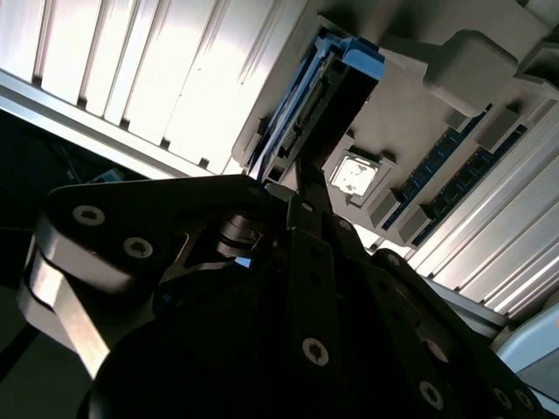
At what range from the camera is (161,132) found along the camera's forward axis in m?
0.32

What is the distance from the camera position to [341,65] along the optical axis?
141 millimetres

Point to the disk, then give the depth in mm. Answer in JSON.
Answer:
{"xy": [316, 98], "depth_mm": 149}

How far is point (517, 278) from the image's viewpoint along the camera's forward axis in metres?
0.39

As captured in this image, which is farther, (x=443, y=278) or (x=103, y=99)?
(x=443, y=278)

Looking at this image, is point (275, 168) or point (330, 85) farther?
point (275, 168)

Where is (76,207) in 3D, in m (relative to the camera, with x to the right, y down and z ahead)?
(-0.044, 0.000, 0.075)

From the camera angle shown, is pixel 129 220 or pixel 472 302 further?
pixel 472 302

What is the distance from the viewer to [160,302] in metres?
0.08

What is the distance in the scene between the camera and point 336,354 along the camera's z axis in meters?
0.07

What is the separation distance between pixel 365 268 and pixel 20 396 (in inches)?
61.12

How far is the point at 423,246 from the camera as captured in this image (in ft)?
1.22

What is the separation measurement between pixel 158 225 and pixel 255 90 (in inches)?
9.43

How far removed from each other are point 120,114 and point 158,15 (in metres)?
0.09

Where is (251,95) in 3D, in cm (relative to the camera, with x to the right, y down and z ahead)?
(-2.3, -9.7, 29.9)

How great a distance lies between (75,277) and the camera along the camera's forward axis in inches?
2.81

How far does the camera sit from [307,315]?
7.4 centimetres

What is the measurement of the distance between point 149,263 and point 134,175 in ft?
4.15
